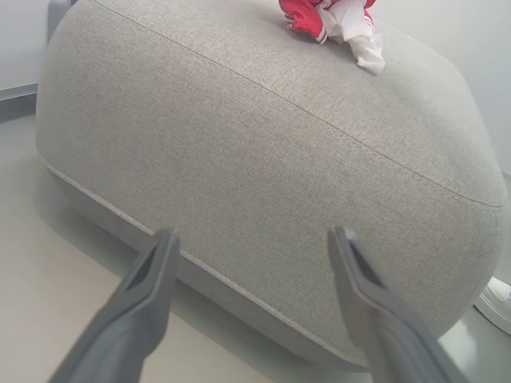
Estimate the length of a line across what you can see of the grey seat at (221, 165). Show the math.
Physical size ≈ 52.3 cm
Endpoints: (35, 125), (505, 227)
Size in pixels = √((505 − 35)² + (227 − 125)²) = 481 px
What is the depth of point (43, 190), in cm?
56.3
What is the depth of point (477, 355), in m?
0.65
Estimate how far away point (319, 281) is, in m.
0.36
